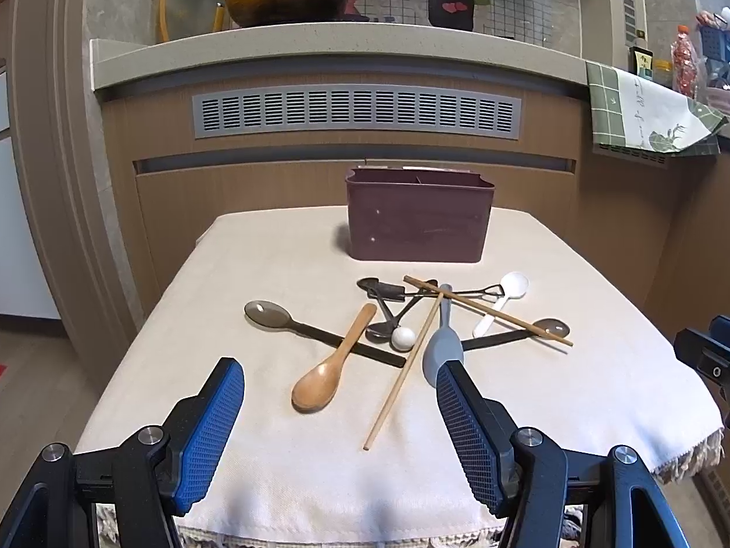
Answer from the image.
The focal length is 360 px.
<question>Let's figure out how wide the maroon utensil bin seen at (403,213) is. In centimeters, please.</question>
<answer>18.0 cm</answer>
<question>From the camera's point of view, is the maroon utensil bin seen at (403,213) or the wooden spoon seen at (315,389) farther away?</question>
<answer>the maroon utensil bin</answer>
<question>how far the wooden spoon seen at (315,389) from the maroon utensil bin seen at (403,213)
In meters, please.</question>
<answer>0.250 m</answer>
